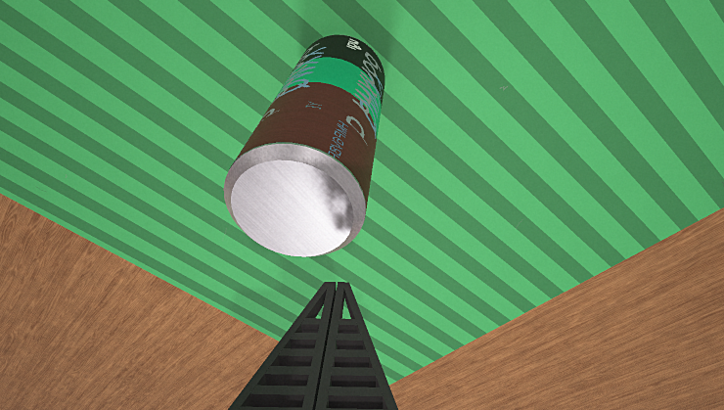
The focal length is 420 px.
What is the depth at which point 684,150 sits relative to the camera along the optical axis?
10.52 inches

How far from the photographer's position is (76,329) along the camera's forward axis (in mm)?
1987

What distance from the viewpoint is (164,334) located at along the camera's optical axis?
1.95 m

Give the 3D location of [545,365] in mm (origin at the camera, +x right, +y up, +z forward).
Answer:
(802, -699, 1831)

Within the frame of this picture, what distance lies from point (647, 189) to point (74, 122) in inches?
15.81

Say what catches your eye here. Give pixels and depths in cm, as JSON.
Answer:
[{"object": "can", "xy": [312, 153], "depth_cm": 14.4}]

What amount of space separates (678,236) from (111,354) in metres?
2.42

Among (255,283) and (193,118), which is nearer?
(193,118)

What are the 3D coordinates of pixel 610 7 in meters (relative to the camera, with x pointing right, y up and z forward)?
(0.135, 0.107, 0.221)

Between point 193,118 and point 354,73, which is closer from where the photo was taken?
point 354,73

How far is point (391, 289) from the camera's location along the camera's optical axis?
1.238 ft

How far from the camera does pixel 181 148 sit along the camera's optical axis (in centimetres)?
30.7

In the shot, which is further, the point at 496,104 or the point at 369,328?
the point at 369,328

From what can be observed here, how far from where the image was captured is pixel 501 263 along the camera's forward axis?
0.34m

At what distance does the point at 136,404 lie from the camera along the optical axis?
7.832ft

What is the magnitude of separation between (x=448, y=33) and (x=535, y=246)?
0.18 meters

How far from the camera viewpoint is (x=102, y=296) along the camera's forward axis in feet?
5.96

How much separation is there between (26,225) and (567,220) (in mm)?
1876
